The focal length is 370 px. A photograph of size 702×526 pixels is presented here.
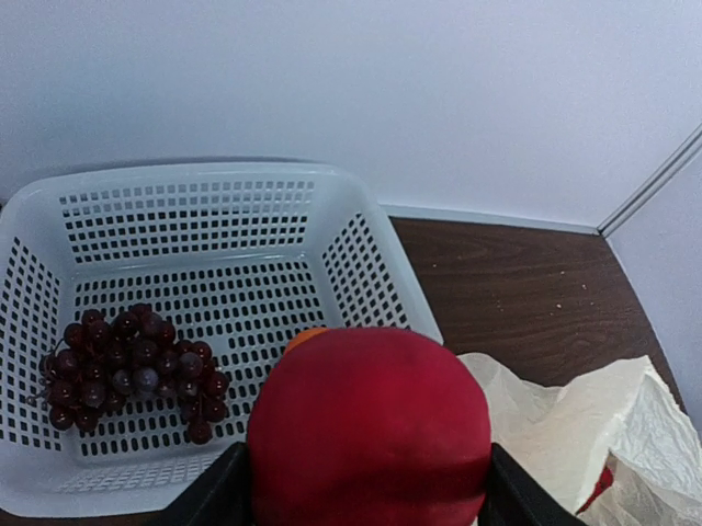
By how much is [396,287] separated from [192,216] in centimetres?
20.2

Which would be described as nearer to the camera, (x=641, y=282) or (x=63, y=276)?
(x=63, y=276)

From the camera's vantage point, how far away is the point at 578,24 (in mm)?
320

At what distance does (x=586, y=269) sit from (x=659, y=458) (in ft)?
1.692

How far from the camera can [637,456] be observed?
188 mm

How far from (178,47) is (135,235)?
180 millimetres

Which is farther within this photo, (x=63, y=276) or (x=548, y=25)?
(x=548, y=25)

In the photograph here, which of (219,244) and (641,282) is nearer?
(219,244)

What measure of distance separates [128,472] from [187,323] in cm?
15.0

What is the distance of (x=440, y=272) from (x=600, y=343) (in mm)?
327

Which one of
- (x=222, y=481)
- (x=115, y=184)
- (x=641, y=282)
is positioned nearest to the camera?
(x=222, y=481)

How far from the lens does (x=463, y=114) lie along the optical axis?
41.7 centimetres

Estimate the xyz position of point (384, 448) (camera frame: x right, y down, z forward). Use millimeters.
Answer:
(5, 37, 73)

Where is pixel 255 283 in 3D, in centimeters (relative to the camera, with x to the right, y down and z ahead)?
(-11.0, 0.9, 37.5)

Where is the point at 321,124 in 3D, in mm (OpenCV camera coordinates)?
(-42, -165, 383)

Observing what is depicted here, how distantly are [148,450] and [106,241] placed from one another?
19.6 centimetres

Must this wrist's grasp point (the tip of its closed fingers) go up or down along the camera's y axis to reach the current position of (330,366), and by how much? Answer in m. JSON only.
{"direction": "up", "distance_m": 0.031}

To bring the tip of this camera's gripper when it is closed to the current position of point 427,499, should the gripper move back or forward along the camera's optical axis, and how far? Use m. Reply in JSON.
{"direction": "back", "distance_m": 0.022}

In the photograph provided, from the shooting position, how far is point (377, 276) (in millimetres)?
332

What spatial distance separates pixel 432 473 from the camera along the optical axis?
0.240 ft

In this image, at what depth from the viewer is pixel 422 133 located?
0.429 meters

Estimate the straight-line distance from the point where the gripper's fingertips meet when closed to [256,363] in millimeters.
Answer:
253

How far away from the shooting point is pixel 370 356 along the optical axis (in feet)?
0.285

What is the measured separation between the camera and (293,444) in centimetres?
7.6

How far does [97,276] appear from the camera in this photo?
0.307m

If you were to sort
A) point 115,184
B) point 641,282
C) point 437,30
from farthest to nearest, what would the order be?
1. point 641,282
2. point 437,30
3. point 115,184

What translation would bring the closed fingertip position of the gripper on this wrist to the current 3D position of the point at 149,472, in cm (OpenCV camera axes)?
(-15.1, 8.9, 11.5)
